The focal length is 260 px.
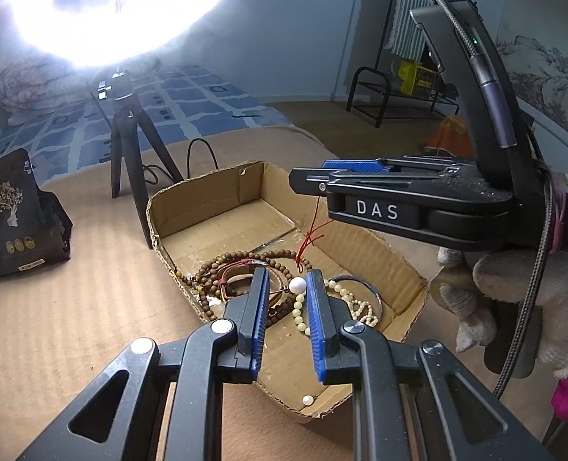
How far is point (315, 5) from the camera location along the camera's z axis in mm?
1277

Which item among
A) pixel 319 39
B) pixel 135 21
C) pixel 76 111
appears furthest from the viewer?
pixel 319 39

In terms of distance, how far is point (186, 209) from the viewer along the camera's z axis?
0.974 feet

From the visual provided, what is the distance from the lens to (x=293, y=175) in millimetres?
182

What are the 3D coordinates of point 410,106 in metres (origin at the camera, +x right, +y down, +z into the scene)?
(1.314, -1.254, 2.238)

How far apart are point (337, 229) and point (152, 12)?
1.003 ft

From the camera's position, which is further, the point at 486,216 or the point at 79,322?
the point at 79,322

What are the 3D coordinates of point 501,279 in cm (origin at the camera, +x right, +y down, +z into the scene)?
(8.9, 2.2, 7.9)

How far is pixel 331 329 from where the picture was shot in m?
0.082

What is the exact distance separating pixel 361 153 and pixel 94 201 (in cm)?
126.1

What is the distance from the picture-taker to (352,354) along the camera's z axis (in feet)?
0.241

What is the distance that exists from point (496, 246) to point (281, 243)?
25.4cm

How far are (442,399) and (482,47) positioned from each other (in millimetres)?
116

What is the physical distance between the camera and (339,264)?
300 mm

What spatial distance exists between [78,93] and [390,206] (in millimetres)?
1090

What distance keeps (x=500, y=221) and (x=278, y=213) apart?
29.5 centimetres

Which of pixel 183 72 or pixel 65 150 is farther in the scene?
pixel 183 72

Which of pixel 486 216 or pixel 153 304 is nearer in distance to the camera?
pixel 486 216

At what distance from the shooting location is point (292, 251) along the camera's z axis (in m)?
0.300

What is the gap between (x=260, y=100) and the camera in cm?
164.9

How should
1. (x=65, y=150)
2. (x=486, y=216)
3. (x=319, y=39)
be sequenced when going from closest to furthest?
(x=486, y=216) < (x=65, y=150) < (x=319, y=39)

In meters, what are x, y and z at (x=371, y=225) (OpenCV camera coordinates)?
(0.036, -0.002, 0.104)

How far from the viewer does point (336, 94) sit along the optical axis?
76.27 inches
